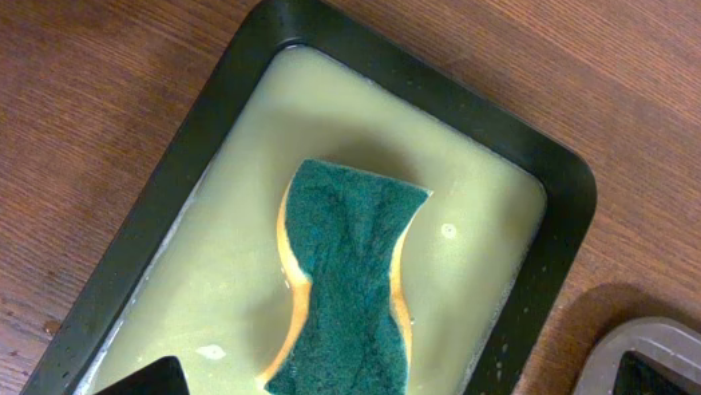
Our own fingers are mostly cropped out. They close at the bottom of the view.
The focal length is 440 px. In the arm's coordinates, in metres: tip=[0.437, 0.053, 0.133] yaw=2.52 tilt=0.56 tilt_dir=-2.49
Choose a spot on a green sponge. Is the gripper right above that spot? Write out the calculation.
Green sponge: at (339, 370)
Spot straight below the gripper: (359, 313)
Gap right in the picture ≈ -0.009 m
Gap up in the picture ≈ -0.026 m
Picture right, in the arm's axes = (cos(yaw), sin(yaw)) = (cos(2.52), sin(2.52)) = (-0.813, 0.582)
Picture up, in the arm's axes = (-sin(yaw), cos(yaw)) = (-0.582, -0.813)
Move = gap right * picture right + gap up * picture up = -0.009 * (-0.813, 0.582) + (-0.026) * (-0.582, -0.813) = (0.022, 0.016) m
New position = tip + move = (0.437, 0.053) + (0.022, 0.016) = (0.459, 0.069) m
Distance to move = sqrt(0.022^2 + 0.016^2) = 0.027 m
Lined up (within 0.02 m)? 0.027 >= 0.02, so no
